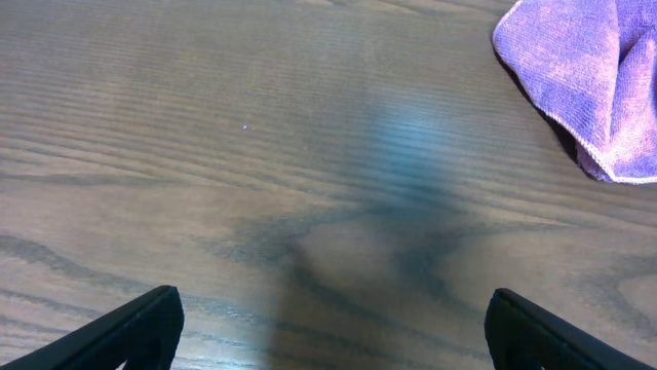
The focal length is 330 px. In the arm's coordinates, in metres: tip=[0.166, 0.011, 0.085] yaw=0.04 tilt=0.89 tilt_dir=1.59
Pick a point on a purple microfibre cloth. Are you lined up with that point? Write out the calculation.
Purple microfibre cloth: at (576, 45)
Spot straight below the gripper: (324, 322)
Offset right in the image ≈ 0.183 m
Offset up in the image ≈ 0.187 m
Image right, in the arm's axes = (cos(yaw), sin(yaw)) = (cos(0.04), sin(0.04)) = (0.999, 0.040)
Image up, in the arm's axes = (-sin(yaw), cos(yaw)) = (-0.040, 0.999)
Move = offset right · image right + offset up · image up = 0.183 · (0.999, 0.040) + 0.187 · (-0.040, 0.999) = (0.175, 0.194) m
Target = tip + move = (0.166, 0.011) + (0.175, 0.194) = (0.341, 0.205) m
Length of the move = √(0.175² + 0.194²) = 0.261 m
Lined up (within 0.02 m)? 0.261 ≥ 0.02, so no
